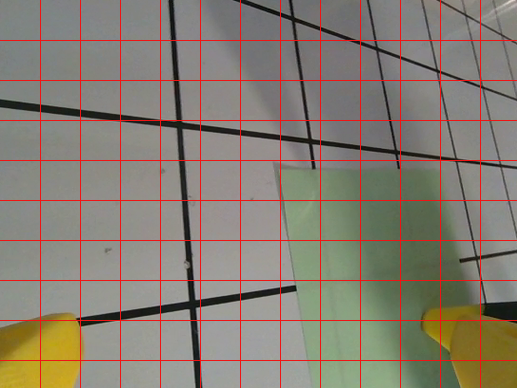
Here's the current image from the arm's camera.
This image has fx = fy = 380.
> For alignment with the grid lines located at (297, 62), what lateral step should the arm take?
Right by 1.0 inches
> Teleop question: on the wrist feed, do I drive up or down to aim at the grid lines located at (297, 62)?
Up
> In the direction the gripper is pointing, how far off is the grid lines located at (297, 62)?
9.0 inches
